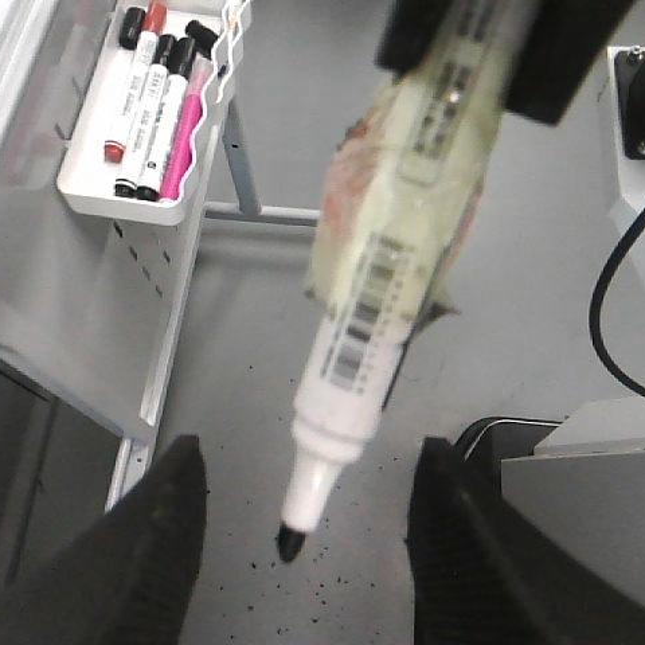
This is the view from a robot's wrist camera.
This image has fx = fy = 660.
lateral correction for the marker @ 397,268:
right
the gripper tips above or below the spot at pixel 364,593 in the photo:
above
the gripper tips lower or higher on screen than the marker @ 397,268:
lower
